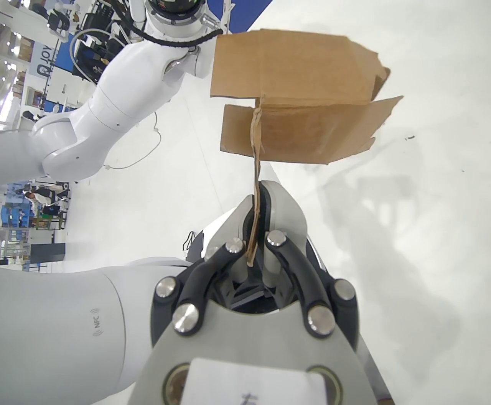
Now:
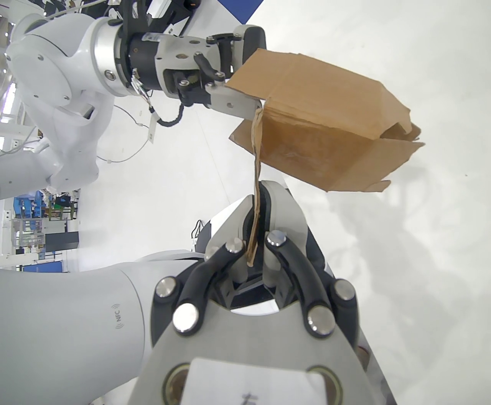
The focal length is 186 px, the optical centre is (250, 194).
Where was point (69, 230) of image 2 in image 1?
[56, 241]
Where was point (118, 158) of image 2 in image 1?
[112, 168]
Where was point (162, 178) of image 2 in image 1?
[155, 189]
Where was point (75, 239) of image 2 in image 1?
[62, 250]
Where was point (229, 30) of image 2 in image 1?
hidden
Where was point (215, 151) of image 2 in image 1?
[210, 162]
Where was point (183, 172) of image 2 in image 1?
[177, 183]
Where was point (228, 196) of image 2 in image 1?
[221, 208]
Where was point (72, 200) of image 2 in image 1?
[61, 209]
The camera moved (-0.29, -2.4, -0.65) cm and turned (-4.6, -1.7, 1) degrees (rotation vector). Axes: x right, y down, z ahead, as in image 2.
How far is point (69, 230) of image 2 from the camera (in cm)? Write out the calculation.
In image 1: (56, 241)
Lens distortion: too large to triangulate
Depth ~ 451.0 cm
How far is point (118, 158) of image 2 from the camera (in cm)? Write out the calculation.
In image 1: (112, 168)
Lens distortion: too large to triangulate
Depth ~ 298.1 cm
